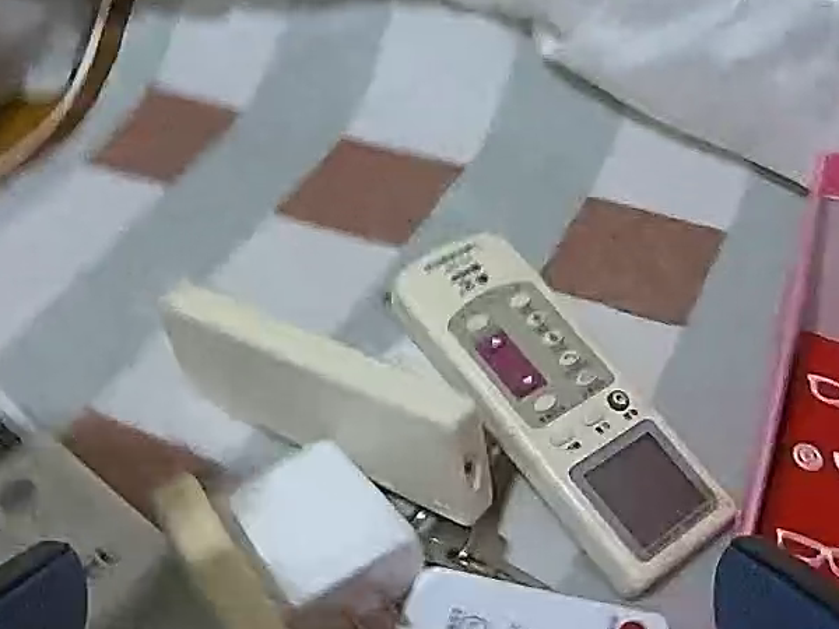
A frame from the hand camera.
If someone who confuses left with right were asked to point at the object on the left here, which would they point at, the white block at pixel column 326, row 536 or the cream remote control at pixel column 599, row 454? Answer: the cream remote control
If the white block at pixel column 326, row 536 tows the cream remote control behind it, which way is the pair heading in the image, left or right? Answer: left
